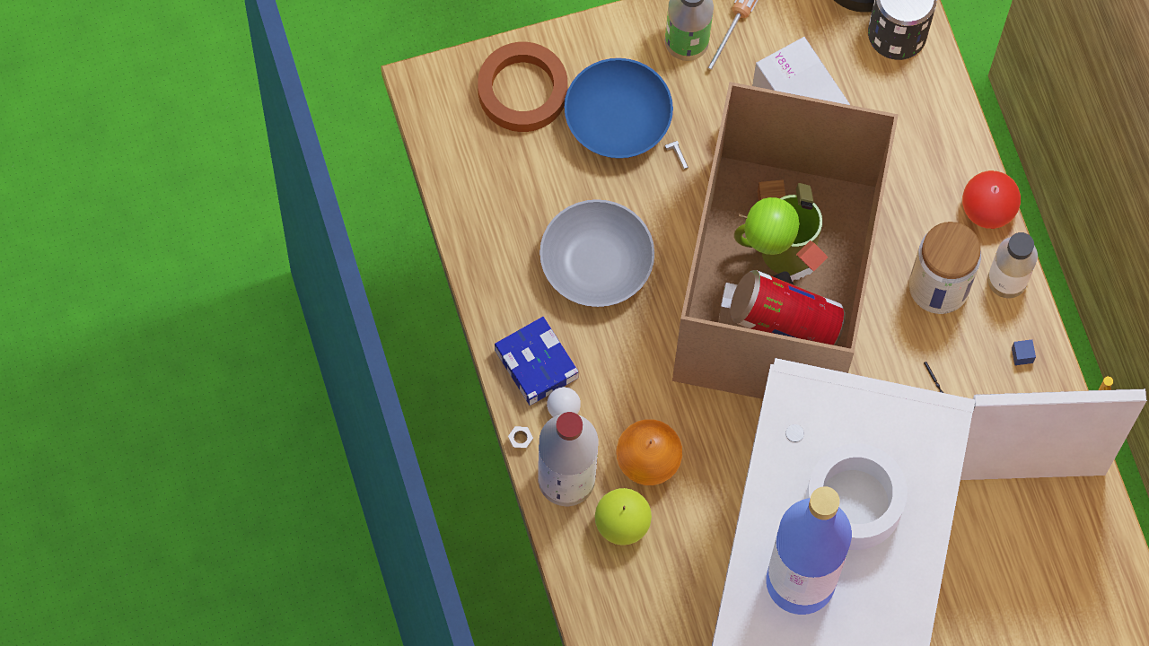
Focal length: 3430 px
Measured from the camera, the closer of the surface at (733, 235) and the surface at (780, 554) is the surface at (780, 554).
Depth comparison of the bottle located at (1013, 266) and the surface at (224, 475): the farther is the surface at (224, 475).
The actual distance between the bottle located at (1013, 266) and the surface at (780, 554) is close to 0.65m.
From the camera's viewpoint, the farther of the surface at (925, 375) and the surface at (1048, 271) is the surface at (1048, 271).
